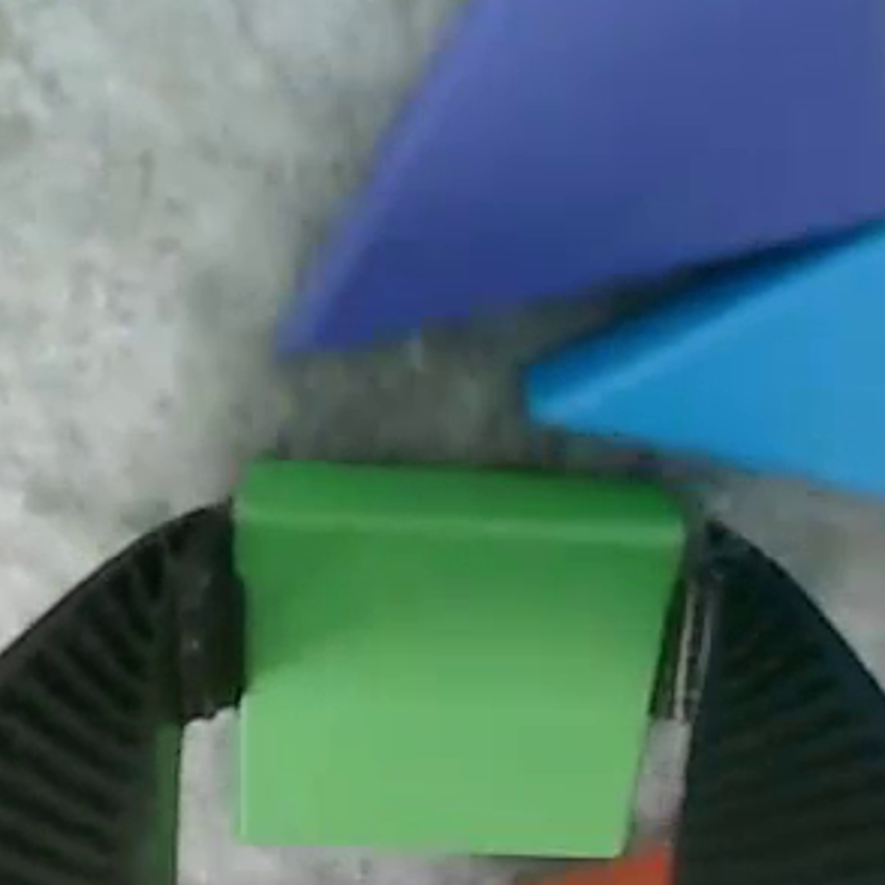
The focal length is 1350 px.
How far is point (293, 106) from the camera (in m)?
0.104
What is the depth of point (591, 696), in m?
0.113
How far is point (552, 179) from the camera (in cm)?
9.7
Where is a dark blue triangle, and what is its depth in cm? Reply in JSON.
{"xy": [663, 40], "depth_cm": 9.2}
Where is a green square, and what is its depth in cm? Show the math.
Pixel: (437, 672)
Endpoints: (244, 651), (671, 671)
Size in the image = sqrt((671 - 244)^2 + (671 - 651)^2) = 427 px
Actual size ≈ 3.6 cm
Depth = focal length * actual size / size in the image = 1350 * 3.6 / 427 = 11.4 cm
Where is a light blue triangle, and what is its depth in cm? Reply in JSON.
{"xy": [859, 326], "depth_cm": 10.2}
